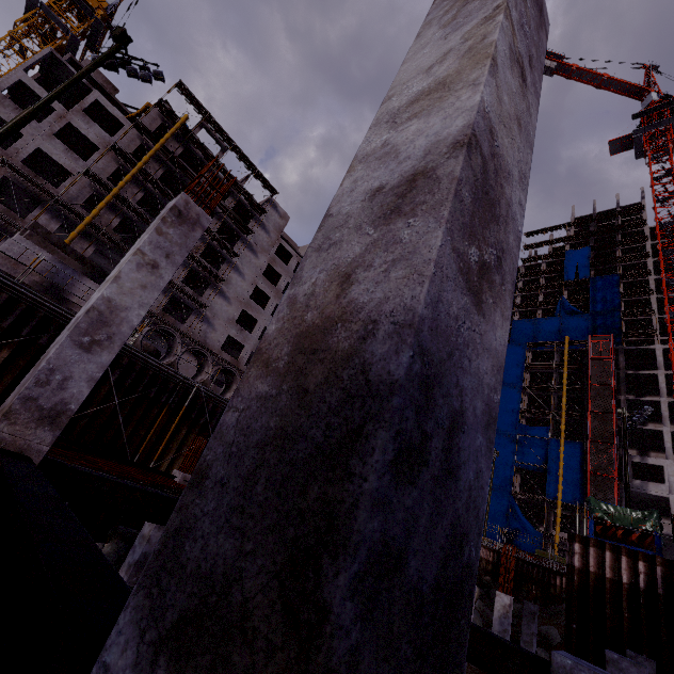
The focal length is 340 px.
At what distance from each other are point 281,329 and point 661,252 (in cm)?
5991

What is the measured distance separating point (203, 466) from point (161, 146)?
4414cm

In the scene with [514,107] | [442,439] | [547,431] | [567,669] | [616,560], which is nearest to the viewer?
[442,439]

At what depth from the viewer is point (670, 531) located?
40.0 metres

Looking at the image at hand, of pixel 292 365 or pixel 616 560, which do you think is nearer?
pixel 292 365

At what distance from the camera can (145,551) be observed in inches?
365

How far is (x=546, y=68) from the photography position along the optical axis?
59.8m

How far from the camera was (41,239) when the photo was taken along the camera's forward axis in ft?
47.1

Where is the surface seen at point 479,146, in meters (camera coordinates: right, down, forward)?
(0.50, -0.66, 1.19)

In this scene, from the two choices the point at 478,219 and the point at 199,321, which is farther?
the point at 199,321

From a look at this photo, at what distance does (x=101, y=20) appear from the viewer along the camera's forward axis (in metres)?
45.4

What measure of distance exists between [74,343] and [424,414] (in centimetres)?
502

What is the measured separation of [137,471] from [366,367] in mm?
9752

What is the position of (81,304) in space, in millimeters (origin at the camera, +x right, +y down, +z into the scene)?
(-11150, -1421, 14882)

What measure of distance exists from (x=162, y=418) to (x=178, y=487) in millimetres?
6572

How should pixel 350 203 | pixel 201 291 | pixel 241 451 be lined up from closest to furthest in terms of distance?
pixel 241 451 < pixel 350 203 < pixel 201 291

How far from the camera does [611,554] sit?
13.6 m

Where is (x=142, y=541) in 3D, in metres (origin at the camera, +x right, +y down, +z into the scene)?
(-5.37, 5.63, 9.42)

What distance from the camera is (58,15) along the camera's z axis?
41.8 m

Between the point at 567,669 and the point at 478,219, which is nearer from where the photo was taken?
the point at 478,219

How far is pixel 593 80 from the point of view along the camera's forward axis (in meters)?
61.0

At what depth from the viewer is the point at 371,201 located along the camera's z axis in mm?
1275

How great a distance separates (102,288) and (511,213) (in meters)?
5.17
